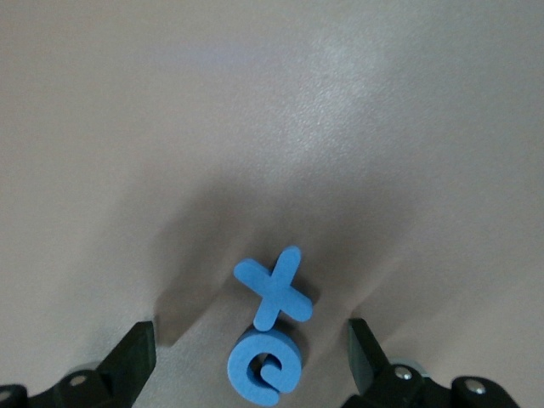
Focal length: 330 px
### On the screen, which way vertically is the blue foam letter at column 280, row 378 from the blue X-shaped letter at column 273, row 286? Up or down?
Down

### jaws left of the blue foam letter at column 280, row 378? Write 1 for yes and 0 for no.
1

